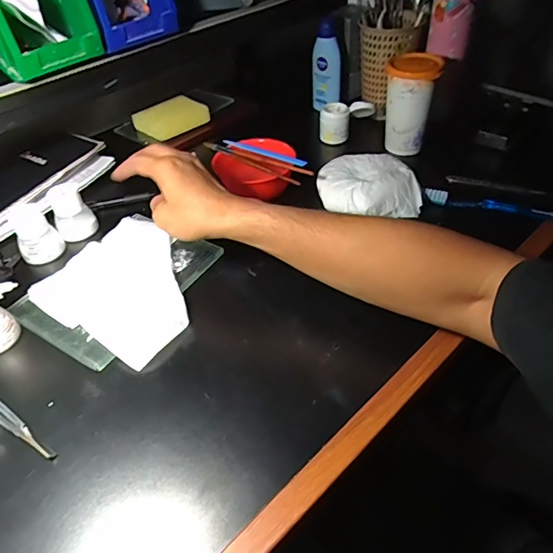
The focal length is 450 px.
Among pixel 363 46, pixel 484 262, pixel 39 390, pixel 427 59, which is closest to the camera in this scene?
pixel 484 262

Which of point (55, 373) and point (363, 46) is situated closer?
point (55, 373)

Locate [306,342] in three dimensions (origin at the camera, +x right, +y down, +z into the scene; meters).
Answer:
(0.029, 0.065, 0.449)

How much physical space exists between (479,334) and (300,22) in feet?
2.616

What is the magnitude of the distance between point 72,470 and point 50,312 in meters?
0.180

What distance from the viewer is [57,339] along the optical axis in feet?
1.536

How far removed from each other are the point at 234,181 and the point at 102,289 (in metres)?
0.217

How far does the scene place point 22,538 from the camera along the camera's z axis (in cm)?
34.0

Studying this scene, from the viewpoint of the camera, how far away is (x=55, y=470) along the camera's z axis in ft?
1.223

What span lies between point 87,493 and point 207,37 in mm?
773

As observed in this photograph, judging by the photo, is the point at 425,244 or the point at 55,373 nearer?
the point at 425,244

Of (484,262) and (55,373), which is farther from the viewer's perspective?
(55,373)

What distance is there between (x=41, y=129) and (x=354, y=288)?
566 mm

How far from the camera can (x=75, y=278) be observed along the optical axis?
1.695ft

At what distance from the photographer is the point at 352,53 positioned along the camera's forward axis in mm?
763

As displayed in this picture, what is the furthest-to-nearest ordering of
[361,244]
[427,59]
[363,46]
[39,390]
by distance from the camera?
[363,46], [427,59], [39,390], [361,244]

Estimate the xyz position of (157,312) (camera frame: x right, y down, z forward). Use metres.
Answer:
(-0.123, 0.037, 0.468)

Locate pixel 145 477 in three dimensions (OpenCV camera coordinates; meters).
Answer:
(-0.104, 0.160, 0.361)

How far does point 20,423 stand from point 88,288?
6.34 inches

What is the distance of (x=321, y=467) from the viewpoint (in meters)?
0.354

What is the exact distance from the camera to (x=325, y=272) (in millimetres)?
419

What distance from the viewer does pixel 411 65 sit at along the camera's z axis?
2.070ft

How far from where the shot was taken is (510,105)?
69.4 cm
